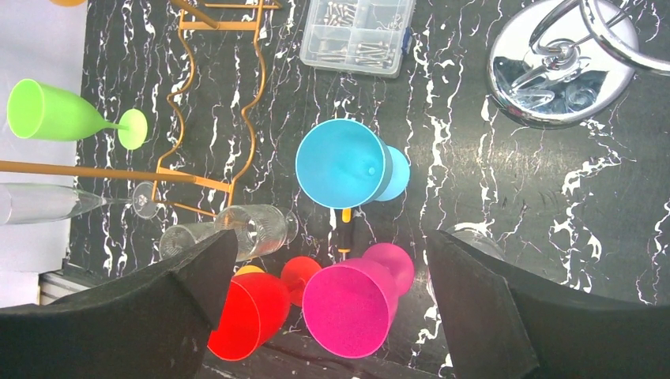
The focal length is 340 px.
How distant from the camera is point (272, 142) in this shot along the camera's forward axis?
52.3cm

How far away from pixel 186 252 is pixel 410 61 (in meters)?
0.414

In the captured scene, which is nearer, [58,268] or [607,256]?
[607,256]

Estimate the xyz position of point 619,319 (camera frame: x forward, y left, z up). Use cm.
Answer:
(4.8, -4.1, -1.8)

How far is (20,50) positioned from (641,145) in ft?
3.222

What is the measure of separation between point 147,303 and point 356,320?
260 millimetres

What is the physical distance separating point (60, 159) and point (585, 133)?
90.6 centimetres

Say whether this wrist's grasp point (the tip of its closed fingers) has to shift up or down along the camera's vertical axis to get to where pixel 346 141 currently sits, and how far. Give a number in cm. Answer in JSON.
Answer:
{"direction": "up", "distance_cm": 6.9}

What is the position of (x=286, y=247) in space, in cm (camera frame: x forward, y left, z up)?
(51.5, 7.4, -8.2)

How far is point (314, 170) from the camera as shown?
0.336 metres

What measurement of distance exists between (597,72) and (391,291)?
12.54 inches

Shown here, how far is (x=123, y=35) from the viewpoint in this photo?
640mm

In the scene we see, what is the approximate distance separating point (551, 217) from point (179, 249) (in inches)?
18.88

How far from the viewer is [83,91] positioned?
0.681 meters

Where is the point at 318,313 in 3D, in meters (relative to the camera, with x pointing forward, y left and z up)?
(0.321, 0.017, -0.113)

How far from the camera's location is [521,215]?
402 mm

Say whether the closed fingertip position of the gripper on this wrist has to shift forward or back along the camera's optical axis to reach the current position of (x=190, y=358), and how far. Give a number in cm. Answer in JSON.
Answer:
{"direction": "back", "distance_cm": 4.8}

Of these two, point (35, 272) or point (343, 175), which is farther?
point (35, 272)

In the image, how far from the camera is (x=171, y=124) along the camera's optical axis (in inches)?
23.48

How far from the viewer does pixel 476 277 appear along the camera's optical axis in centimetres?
9.7

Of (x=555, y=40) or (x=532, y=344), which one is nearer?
(x=532, y=344)

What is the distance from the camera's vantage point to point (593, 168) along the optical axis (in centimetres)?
37.6

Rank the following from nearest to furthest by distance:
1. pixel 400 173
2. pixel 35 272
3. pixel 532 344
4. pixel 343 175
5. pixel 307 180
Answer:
pixel 532 344
pixel 307 180
pixel 343 175
pixel 400 173
pixel 35 272

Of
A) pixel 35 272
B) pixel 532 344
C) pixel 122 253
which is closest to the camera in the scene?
pixel 532 344

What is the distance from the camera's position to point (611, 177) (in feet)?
1.215

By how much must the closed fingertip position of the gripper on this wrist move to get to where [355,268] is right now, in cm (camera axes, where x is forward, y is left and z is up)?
(15.2, -2.5, -4.9)

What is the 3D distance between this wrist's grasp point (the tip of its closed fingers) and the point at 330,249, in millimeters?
346
